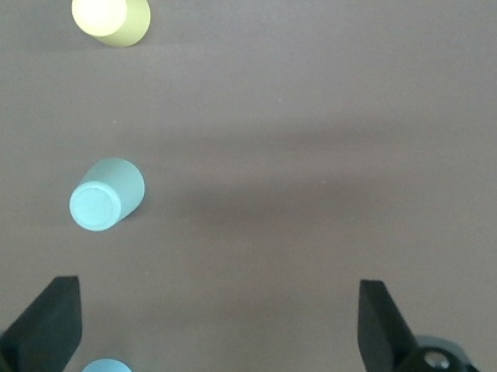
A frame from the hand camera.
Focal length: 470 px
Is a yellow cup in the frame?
Yes
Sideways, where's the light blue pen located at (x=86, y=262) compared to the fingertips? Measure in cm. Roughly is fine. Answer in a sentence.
I can't spot any light blue pen.
